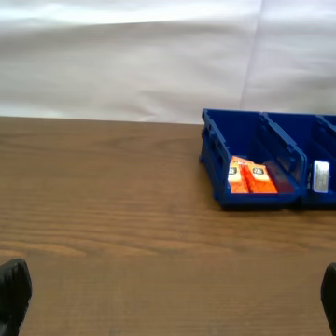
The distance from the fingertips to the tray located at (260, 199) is 29.9 cm.
